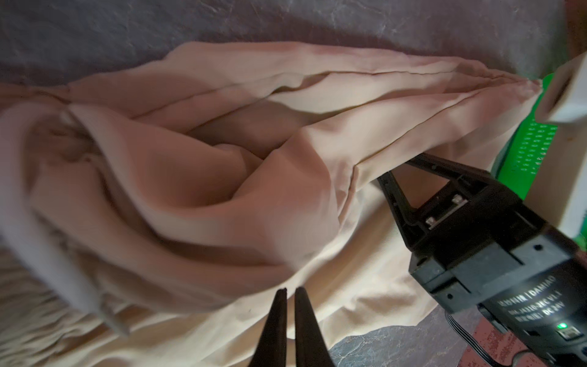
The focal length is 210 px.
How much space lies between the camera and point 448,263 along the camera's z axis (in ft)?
0.39

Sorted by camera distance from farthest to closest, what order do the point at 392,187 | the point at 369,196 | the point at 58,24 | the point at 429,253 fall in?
1. the point at 369,196
2. the point at 392,187
3. the point at 429,253
4. the point at 58,24

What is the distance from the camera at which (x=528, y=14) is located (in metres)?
0.28

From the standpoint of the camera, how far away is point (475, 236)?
116 mm

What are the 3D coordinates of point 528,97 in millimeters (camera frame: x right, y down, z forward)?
(241, -80, 209)

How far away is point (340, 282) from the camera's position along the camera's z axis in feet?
0.55

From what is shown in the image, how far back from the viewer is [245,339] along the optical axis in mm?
139

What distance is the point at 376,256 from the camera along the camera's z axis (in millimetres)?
180

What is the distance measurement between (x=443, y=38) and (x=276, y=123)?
215 millimetres

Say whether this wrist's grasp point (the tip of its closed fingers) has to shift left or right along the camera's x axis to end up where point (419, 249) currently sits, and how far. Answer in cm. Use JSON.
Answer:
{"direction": "right", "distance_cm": 8.8}

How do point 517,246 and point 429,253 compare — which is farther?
point 429,253

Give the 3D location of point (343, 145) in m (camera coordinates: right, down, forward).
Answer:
(0.034, -0.022, 0.133)

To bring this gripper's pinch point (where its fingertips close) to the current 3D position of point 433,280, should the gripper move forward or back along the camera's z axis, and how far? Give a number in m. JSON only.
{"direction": "forward", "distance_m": 0.028}

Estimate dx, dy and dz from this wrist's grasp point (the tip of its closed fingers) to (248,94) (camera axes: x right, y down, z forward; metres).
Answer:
(-0.021, -0.092, 0.008)

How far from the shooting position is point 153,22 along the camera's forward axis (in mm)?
105

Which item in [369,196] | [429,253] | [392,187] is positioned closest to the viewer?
[429,253]

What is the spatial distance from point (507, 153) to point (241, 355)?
480mm

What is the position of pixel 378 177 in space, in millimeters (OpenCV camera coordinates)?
(69, -3, 165)

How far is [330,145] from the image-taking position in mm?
127

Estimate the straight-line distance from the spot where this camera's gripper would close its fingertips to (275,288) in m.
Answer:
0.04

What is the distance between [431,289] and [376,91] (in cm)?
12.2

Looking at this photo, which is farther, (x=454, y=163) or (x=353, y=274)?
(x=353, y=274)

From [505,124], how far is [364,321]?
0.23 metres

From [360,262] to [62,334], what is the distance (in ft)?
0.57

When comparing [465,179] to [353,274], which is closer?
[465,179]

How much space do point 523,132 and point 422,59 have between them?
32.6 centimetres

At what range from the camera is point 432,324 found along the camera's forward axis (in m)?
0.39
